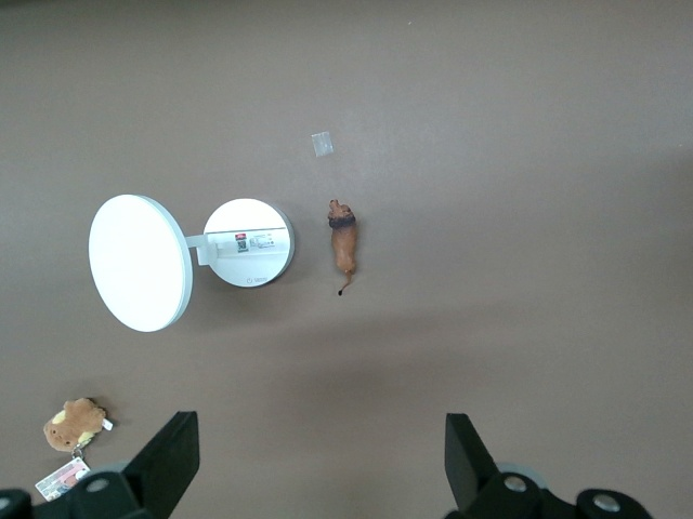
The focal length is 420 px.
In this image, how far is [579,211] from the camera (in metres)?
0.555

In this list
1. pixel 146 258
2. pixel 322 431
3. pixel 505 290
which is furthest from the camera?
pixel 322 431

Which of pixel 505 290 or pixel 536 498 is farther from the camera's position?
pixel 505 290

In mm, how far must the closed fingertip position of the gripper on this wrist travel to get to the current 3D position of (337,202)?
369

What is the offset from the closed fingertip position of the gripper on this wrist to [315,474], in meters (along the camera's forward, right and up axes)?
(0.452, -0.040, -0.248)

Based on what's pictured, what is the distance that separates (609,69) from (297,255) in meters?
0.473

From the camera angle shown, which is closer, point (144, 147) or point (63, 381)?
point (144, 147)

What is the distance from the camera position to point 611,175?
0.548 meters

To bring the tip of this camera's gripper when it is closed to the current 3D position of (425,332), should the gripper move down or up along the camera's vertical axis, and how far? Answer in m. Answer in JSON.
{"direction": "down", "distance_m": 0.033}

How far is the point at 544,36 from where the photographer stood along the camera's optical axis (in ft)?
1.752

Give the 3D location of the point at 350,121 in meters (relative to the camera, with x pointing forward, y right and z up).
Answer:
(0.560, 0.000, 0.191)

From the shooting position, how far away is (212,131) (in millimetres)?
571

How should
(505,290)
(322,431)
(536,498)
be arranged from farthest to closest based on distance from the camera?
(322,431) → (505,290) → (536,498)

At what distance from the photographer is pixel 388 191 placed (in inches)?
22.32

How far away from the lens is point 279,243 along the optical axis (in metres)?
0.558

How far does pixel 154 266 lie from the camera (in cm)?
34.3

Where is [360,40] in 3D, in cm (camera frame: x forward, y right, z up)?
(54.8, 1.3, 29.4)

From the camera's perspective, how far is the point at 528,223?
56.0 centimetres

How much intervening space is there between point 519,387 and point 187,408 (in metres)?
0.480

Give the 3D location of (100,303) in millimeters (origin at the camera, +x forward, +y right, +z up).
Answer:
(607, -364, -57)

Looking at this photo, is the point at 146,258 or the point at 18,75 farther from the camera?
the point at 18,75

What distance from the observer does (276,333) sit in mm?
597

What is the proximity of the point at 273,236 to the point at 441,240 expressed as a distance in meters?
0.226

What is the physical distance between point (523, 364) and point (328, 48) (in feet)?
1.657

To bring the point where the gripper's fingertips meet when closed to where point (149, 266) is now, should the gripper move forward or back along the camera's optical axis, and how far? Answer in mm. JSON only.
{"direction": "forward", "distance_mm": 180}

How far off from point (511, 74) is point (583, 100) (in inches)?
3.88

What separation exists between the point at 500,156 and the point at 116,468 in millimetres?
723
